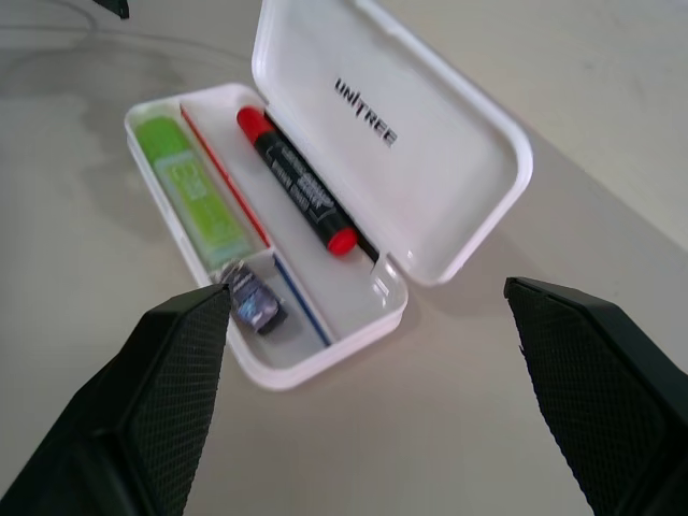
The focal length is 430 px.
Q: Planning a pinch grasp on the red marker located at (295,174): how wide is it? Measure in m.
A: Approx. 0.019 m.
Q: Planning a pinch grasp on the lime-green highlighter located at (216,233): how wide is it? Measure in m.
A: Approx. 0.023 m.
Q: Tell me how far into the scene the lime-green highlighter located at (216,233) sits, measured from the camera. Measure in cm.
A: Approx. 21.0 cm.
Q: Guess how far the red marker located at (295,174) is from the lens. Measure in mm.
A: Approx. 237 mm.
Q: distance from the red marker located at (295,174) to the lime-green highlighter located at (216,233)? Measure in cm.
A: Approx. 5.7 cm.
